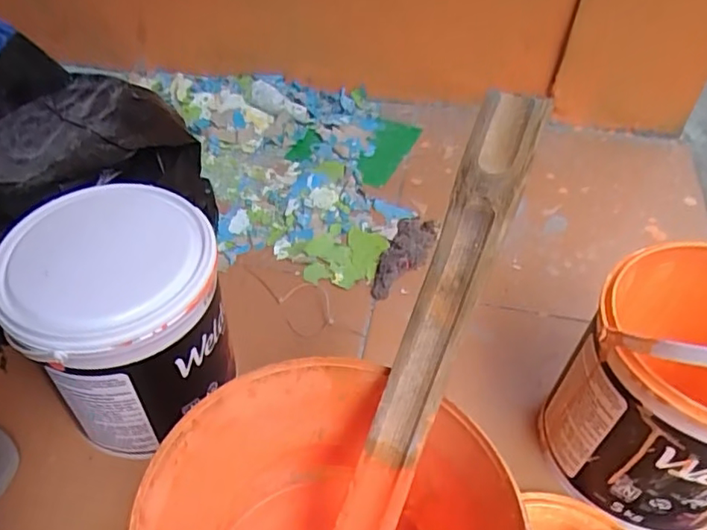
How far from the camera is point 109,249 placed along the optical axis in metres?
0.481

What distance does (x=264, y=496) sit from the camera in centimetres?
47.1

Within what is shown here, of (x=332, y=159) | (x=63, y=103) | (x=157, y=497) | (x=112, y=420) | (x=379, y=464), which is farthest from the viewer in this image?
(x=332, y=159)

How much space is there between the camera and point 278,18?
0.714m

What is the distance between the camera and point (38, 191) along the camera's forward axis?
0.542 m

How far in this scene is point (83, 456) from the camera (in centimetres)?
53.2

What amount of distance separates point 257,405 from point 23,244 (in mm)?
253

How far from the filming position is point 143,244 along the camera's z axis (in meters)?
0.483

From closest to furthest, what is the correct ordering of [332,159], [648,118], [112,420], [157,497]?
[157,497], [112,420], [332,159], [648,118]

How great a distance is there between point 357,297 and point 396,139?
352 millimetres

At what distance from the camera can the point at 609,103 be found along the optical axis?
95.9 cm

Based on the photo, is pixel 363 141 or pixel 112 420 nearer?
pixel 112 420

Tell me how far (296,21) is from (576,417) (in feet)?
1.705

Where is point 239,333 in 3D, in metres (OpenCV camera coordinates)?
(-0.136, 0.081, 0.674)

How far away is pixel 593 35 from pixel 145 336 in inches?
31.29

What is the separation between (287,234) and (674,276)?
16.84 inches

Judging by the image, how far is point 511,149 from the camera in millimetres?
346

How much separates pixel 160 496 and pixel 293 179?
1.852 feet

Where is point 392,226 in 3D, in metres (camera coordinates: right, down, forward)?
(0.048, -0.048, 0.772)

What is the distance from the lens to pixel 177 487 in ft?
1.183

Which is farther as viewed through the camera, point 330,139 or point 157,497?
point 330,139

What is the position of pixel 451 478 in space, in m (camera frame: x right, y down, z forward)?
(0.066, 0.146, 0.393)

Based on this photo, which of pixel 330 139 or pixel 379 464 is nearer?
pixel 379 464
